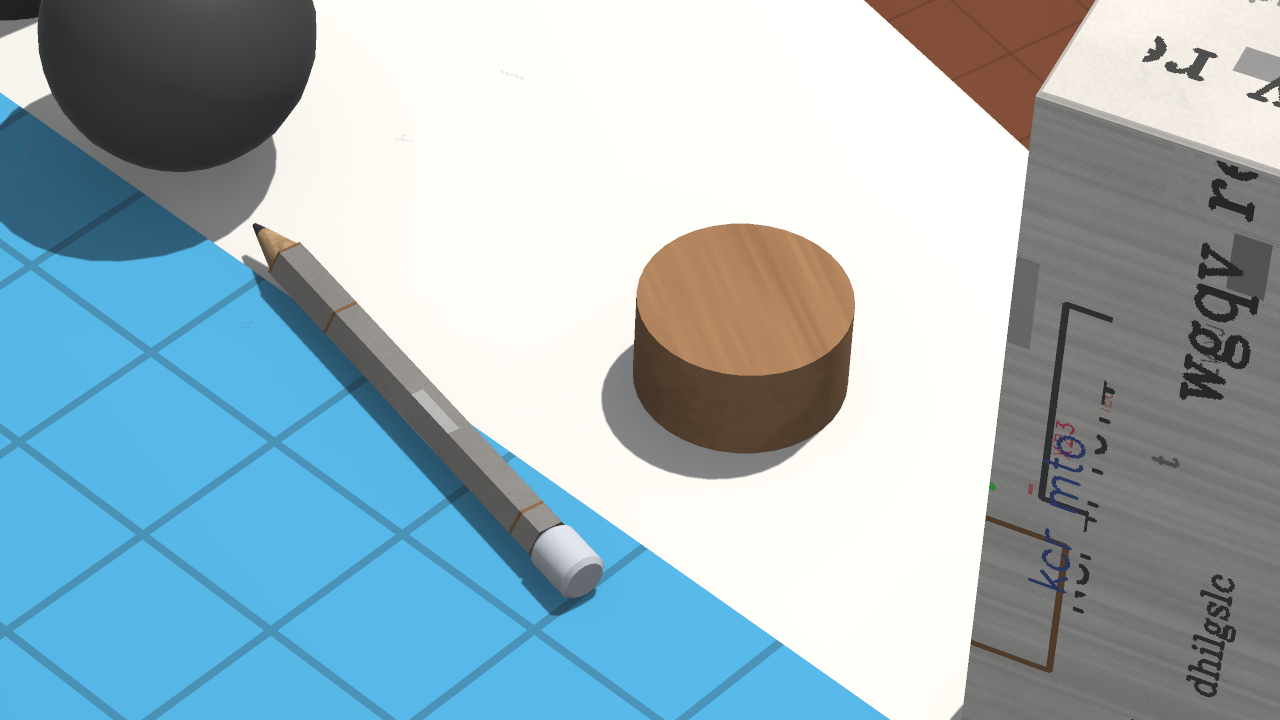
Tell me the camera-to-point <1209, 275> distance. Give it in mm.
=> ~856 millimetres
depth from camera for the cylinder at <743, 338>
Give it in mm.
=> ~1021 millimetres
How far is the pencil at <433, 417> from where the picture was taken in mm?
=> ~1018 millimetres
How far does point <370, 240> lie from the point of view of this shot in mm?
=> ~1069 millimetres
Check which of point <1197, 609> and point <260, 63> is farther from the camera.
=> Point <260, 63>
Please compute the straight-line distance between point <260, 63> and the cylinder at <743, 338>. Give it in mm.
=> ~114 millimetres
